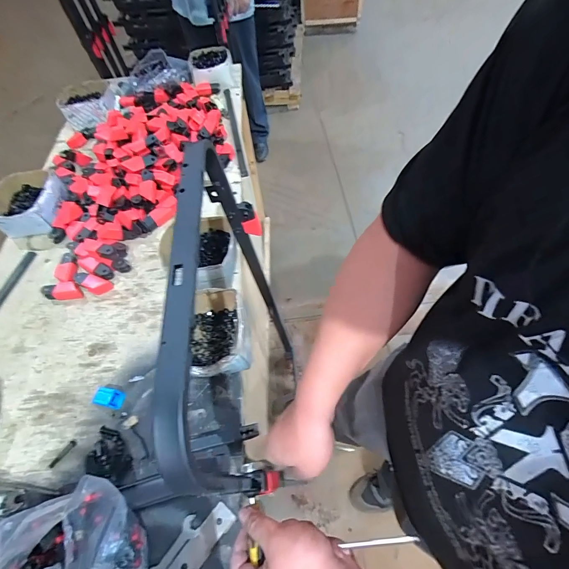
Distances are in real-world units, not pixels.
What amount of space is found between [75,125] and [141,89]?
294 millimetres

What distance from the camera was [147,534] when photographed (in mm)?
495

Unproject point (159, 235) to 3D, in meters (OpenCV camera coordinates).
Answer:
(-0.321, -0.126, 0.843)

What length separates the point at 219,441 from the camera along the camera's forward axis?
544mm

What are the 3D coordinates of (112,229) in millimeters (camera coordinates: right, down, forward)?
(-428, -137, 815)

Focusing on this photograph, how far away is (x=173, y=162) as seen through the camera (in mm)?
895

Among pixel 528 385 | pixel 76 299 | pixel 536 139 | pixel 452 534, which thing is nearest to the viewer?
pixel 536 139

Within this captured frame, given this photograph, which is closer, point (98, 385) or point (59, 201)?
point (98, 385)

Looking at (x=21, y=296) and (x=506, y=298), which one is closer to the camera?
(x=506, y=298)

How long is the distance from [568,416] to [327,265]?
1.550 meters

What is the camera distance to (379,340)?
1.239 feet

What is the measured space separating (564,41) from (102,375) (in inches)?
29.97

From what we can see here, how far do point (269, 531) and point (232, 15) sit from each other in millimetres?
2095

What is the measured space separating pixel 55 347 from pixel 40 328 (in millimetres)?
79

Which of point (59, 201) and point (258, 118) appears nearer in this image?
point (59, 201)

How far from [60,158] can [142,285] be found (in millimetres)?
649

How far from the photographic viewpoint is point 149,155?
0.942 m

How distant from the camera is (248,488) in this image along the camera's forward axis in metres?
0.402

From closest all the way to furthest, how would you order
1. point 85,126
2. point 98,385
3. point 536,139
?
point 536,139
point 98,385
point 85,126

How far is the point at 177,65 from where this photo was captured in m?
1.335

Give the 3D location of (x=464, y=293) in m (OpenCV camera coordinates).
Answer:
(0.140, 0.007, 0.255)

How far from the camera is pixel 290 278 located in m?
1.645

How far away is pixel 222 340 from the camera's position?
0.649m
